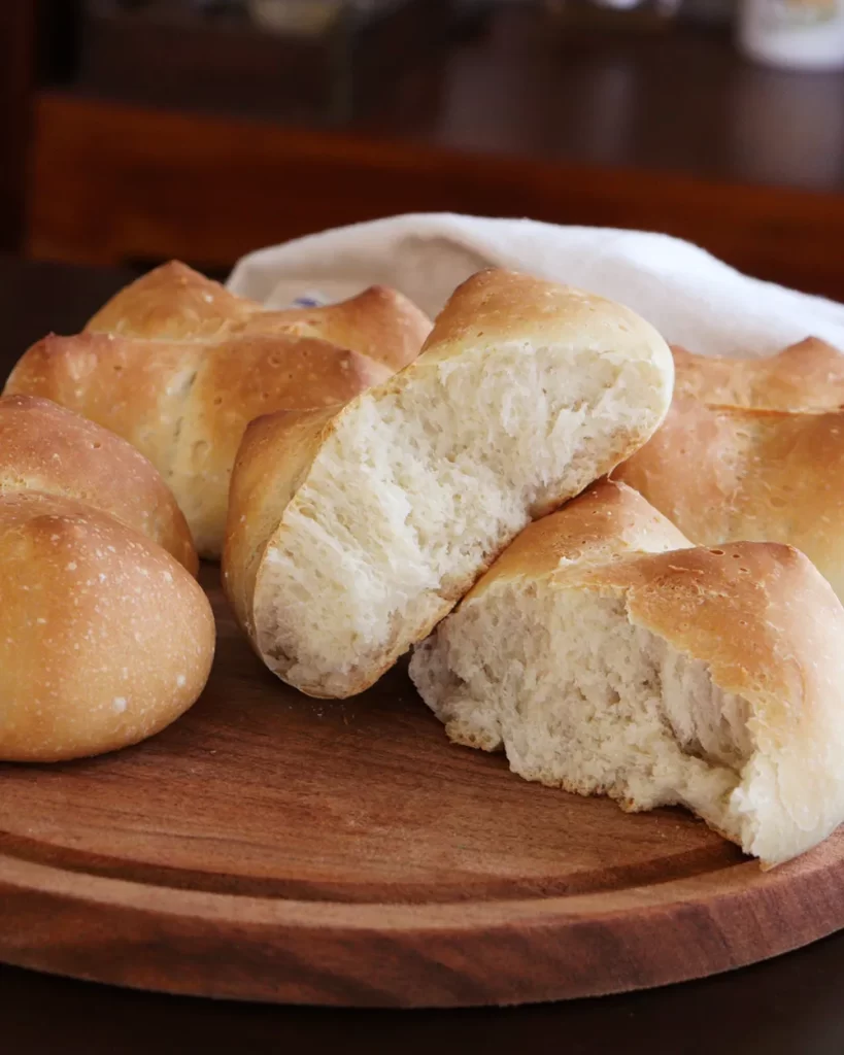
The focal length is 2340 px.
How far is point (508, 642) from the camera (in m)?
0.44
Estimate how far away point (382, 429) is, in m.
0.44
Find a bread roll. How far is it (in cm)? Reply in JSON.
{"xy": [430, 474], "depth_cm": 44.9}
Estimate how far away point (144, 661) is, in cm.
42.8
